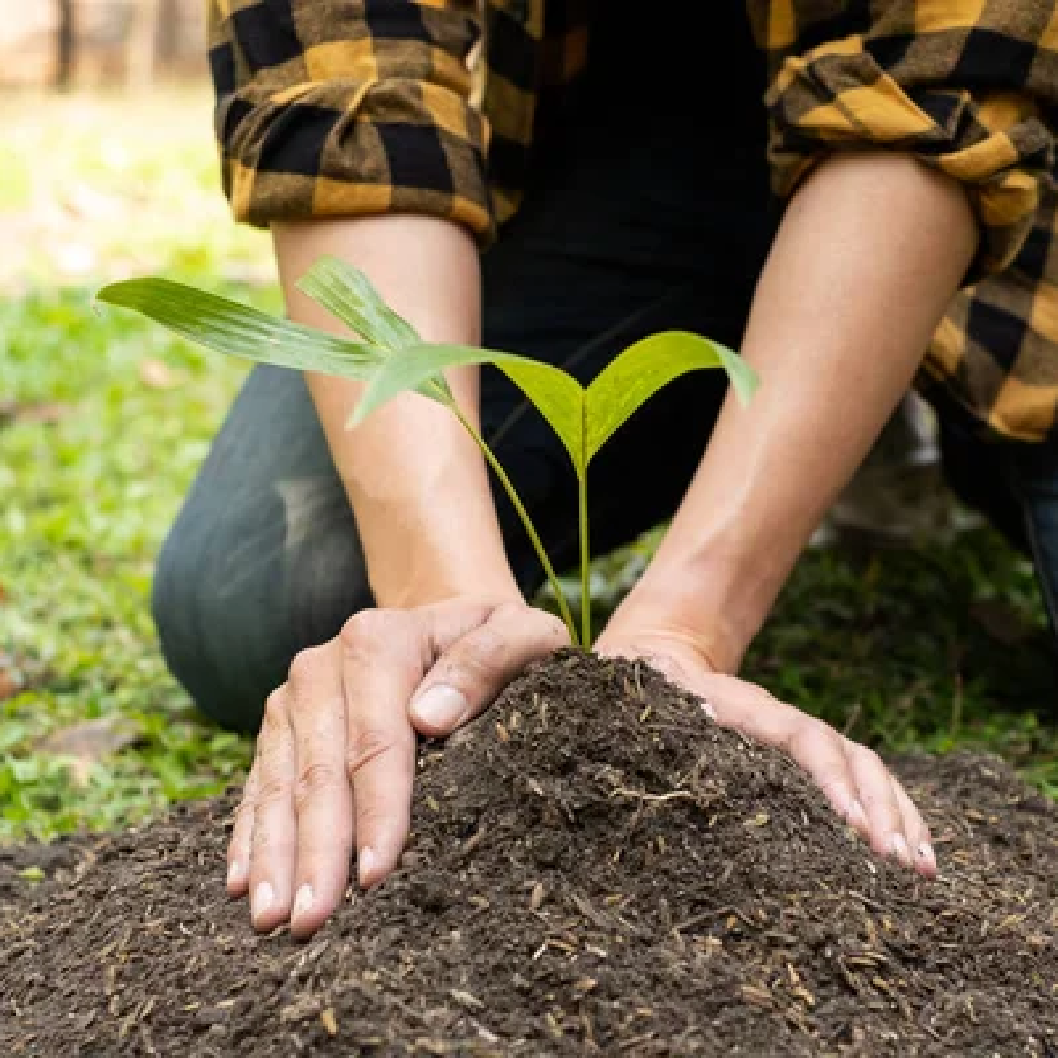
estimated depth of the point at x=638, y=128:
1.55 m
more distant of the point at x=860, y=636 / the seedling at x=429, y=363:
The point at x=860, y=636
closer to camera (the point at x=977, y=382 vs the point at x=490, y=792):
The point at x=490, y=792
est. distance the seedling at x=429, y=363 to the point at x=638, y=128:
0.71 m
